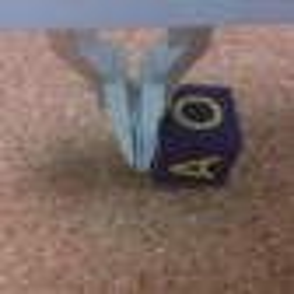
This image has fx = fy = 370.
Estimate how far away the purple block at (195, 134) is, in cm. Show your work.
Physical size ≈ 3.7 cm
Endpoints: (159, 134), (239, 134)
Size in the image = 239 - 159 = 80 px
Distance from the camera = focal length · physical size / size in the image = 370 · 3.7 / 80 = 17.1 cm
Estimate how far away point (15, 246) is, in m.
0.171
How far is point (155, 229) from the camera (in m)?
0.168
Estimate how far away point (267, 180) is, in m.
0.178
